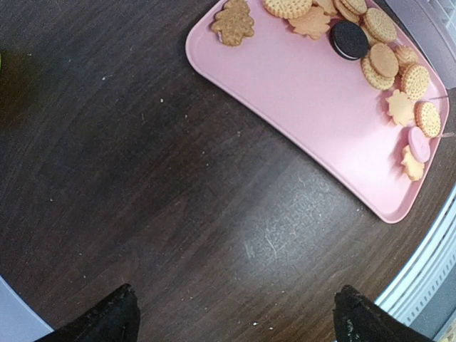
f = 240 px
Suppose the image is mirrored across its horizontal midline. Is the pink tray located at (x=314, y=94) then left or right of centre?
Right
Relative to the pink round, is a leftward gripper move in the camera view a move toward or away from it?
Away from
Suppose the pink round gets bumped rightward in the photo. Does that move it toward the centre?
No
